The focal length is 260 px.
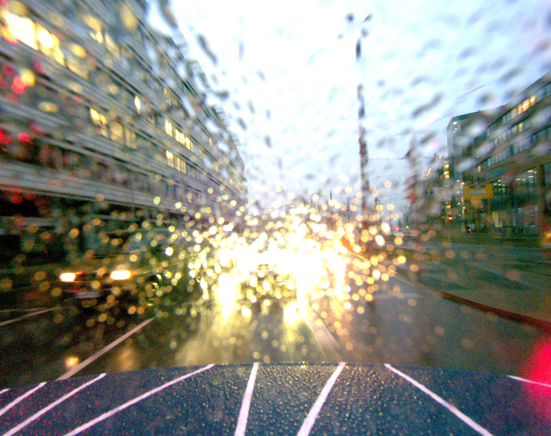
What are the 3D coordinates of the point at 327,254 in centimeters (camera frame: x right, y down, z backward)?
(316, 235, -1642)

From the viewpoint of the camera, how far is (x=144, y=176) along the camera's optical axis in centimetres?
2218

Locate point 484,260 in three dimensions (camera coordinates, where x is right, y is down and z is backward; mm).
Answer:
(10292, 2163, -13520)

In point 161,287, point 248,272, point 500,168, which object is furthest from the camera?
point 500,168

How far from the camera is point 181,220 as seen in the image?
92.4 feet

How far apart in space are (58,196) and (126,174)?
595 centimetres

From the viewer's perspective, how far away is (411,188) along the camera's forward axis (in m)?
9.15

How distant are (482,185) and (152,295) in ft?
154

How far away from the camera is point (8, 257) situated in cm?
1298

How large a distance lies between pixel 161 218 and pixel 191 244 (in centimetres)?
1995

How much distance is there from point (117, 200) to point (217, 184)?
79.1 feet

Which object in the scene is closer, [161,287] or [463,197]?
[161,287]

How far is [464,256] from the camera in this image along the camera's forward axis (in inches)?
595

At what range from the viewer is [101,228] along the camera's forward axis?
59.0 ft

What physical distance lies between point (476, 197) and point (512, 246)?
22.1 metres

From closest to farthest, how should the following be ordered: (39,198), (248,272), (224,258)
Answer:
(248,272) < (224,258) < (39,198)

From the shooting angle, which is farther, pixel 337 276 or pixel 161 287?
pixel 337 276

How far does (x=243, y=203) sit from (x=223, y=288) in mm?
58483

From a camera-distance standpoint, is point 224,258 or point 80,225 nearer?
point 224,258

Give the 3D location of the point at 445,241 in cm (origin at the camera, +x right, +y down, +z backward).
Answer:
(1892, 269, -3034)

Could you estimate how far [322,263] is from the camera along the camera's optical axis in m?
16.4

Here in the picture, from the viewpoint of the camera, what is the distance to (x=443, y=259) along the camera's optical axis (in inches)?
554

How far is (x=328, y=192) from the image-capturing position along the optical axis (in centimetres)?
4563
